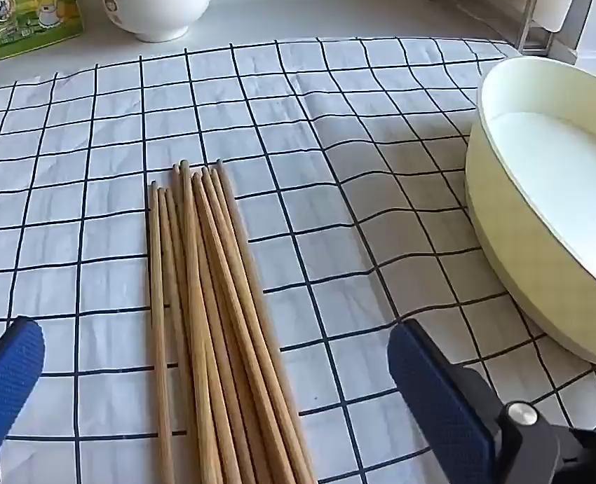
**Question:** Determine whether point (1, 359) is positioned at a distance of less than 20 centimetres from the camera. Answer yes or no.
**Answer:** Yes

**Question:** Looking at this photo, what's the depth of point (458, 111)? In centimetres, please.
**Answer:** Estimated at 40.3 centimetres.

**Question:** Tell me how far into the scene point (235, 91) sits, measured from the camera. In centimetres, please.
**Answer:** 38.3 centimetres, roughly.

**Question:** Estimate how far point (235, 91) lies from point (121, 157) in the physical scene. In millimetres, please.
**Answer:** About 130 millimetres.

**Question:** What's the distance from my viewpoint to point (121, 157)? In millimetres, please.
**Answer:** Roughly 319 millimetres from the viewpoint.

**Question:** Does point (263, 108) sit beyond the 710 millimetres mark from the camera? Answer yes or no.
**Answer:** No

